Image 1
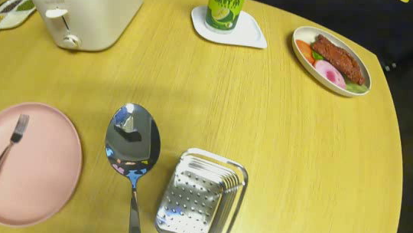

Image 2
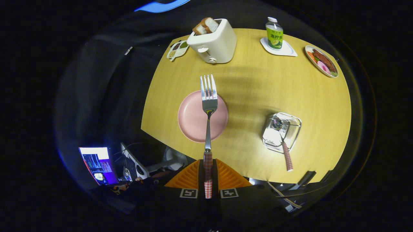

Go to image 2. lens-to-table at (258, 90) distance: 31.0 cm
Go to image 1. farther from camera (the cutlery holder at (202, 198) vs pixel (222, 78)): Pixel (222, 78)
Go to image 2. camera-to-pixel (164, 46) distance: 71.6 cm
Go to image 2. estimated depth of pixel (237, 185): 7.8 cm
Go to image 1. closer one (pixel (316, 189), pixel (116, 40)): Pixel (316, 189)
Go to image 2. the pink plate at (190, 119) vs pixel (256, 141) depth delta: 10.1 cm
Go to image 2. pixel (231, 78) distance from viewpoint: 35.1 cm
